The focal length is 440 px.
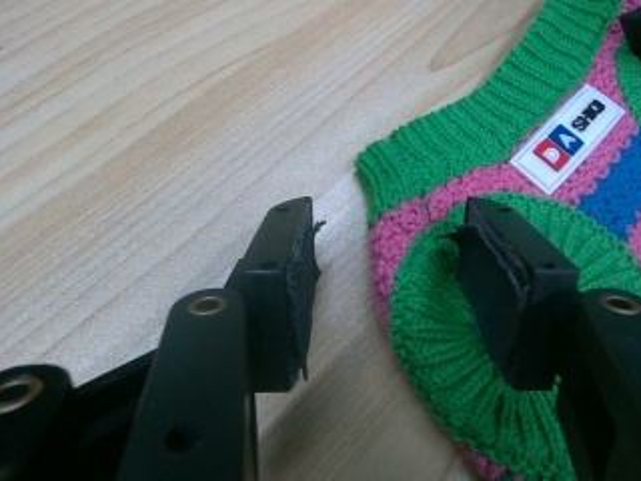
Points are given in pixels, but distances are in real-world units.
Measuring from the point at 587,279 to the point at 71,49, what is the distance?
0.527 ft

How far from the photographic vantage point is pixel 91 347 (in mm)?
106

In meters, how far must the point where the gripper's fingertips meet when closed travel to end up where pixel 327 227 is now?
0.020

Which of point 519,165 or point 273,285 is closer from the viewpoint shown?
point 273,285

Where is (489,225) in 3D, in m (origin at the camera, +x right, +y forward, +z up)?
(0.033, 0.083, 0.003)

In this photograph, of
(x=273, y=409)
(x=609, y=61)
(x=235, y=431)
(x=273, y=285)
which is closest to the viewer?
(x=235, y=431)

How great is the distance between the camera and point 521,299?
0.069 meters

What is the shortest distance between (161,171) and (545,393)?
109mm

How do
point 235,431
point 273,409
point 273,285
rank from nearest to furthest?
point 235,431, point 273,285, point 273,409

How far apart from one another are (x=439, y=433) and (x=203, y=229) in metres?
0.077

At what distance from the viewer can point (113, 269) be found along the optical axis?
0.113 m

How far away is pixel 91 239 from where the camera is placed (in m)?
0.116

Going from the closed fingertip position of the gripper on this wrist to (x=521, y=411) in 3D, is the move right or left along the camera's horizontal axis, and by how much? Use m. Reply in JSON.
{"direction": "right", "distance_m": 0.020}

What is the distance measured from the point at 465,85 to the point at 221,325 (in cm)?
11.0

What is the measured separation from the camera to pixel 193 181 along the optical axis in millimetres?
122

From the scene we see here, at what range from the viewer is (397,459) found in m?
0.095

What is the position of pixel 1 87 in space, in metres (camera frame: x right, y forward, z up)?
(-0.093, 0.135, 0.045)

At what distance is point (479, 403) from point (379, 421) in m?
0.025

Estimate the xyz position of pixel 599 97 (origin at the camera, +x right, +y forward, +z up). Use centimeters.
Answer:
(8.4, 12.3, 4.3)

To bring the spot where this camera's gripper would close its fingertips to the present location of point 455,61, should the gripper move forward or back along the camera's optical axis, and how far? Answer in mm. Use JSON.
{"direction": "forward", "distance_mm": 27}

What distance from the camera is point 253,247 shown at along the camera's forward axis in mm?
82

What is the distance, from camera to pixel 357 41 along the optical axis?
141 millimetres

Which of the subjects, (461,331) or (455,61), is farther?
(455,61)

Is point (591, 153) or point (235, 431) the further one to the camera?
point (591, 153)

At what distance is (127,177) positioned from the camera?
12.3cm

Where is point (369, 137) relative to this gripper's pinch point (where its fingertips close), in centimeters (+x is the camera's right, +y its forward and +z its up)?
(-0.5, 1.7, 3.2)
